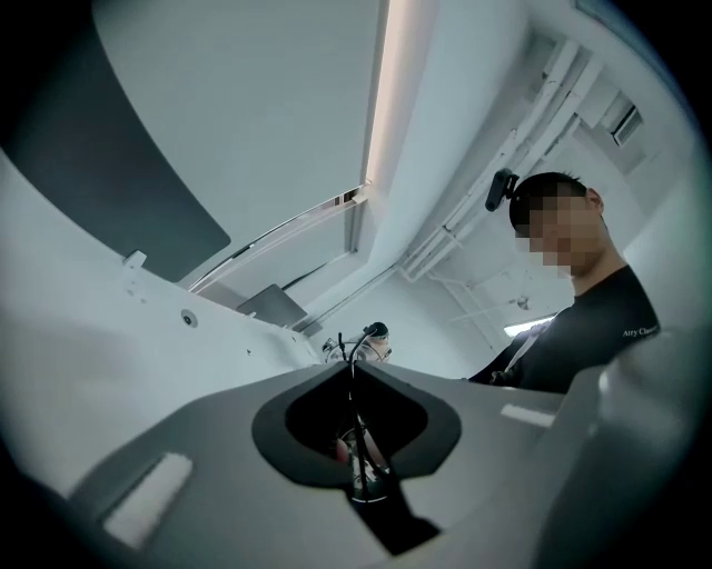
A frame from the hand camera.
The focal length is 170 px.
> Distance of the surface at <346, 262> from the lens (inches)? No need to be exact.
63 inches.
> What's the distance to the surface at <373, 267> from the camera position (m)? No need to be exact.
1.89 metres.
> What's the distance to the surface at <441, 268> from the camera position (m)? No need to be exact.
2.44 metres.
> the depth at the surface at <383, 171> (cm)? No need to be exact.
77 centimetres.
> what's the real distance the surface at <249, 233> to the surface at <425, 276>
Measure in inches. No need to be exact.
100 inches.
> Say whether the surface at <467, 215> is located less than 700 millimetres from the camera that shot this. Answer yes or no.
No.
